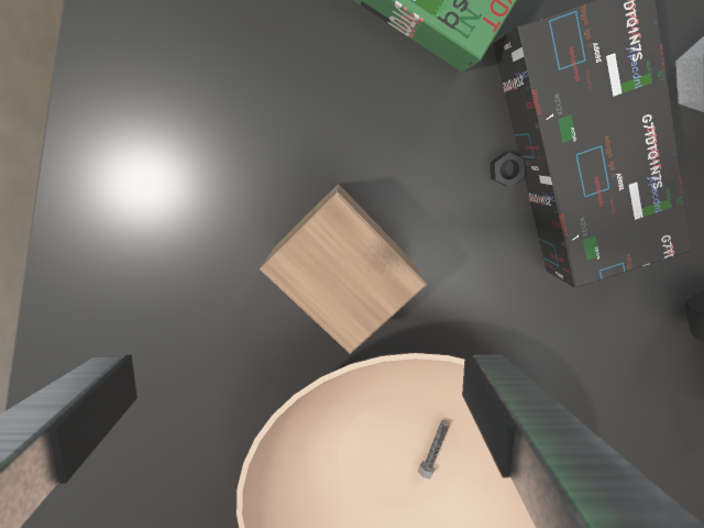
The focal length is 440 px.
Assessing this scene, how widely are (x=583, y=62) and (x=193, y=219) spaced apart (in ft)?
0.702

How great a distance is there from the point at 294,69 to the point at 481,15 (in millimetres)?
96

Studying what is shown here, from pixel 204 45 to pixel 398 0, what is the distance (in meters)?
0.103

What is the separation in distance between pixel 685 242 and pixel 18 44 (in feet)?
2.178

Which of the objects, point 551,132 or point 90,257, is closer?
point 551,132

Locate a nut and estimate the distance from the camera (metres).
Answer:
[516,173], 0.244 metres

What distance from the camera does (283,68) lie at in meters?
0.232

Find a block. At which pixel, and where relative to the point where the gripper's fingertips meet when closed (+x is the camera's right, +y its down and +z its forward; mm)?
[343,270], offset (8, -23, 106)

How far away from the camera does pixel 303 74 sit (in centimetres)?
23.3

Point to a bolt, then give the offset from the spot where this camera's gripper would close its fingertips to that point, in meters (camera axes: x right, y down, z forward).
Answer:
(433, 451), offset (0.064, 0.094, 0.180)

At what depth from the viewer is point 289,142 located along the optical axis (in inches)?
9.52

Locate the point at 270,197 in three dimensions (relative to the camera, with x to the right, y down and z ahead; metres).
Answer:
(-0.046, -0.038, 0.249)

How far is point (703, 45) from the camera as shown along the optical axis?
8.85 inches

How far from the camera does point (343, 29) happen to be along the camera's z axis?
0.228m

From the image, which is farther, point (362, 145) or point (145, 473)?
point (145, 473)

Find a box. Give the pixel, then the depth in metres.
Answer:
(596, 138), 0.211 metres

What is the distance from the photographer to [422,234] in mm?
257

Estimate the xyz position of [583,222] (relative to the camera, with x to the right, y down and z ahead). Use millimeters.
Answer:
(117, -21, 222)

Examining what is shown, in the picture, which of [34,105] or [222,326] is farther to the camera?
[34,105]

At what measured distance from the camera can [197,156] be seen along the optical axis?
0.243 metres

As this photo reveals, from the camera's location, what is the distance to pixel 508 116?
24.1 centimetres

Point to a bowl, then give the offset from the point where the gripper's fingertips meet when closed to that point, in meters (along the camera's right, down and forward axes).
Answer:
(376, 454), offset (0.028, 0.100, 0.188)
